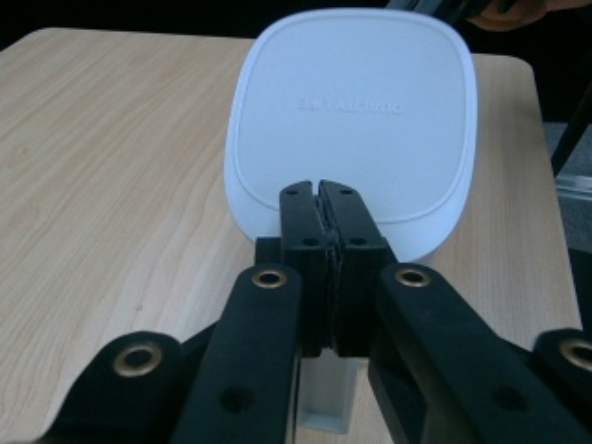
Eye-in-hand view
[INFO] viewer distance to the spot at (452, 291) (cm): 7
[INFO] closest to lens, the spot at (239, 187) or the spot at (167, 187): spot at (239, 187)
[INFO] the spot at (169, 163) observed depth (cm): 32
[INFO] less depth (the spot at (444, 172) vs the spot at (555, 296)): spot at (444, 172)
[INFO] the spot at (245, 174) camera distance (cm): 14
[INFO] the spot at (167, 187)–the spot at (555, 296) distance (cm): 26
